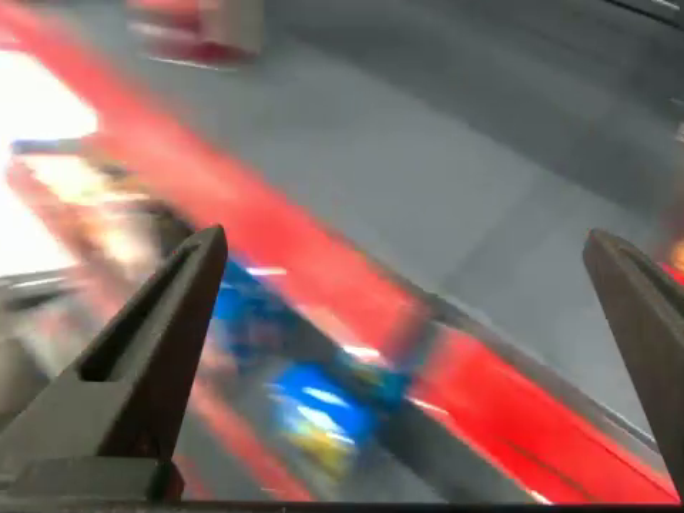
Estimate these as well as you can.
In camera coordinates, the point at column 204, row 99 has a depth of 30.0 cm.
Checking the point at column 559, row 30 against the point at column 550, row 255, the one with less depth is the point at column 550, row 255.
The distance from the camera to the point at column 577, row 281 is 22.1 cm.
The point at column 248, row 218 is at a depth of 26.7 cm.
Between the point at column 163, row 46 and the point at column 472, row 251, the distance is 26.8 cm.
A string stretched from the point at column 559, row 30 to the point at column 248, row 218 would measure 32.4 cm.
Of the two, the point at column 163, row 46 and the point at column 472, row 251, the farther is the point at column 163, row 46.
The Euclidean distance from the point at column 204, row 99 to the point at column 550, row 255 measures 22.8 cm.
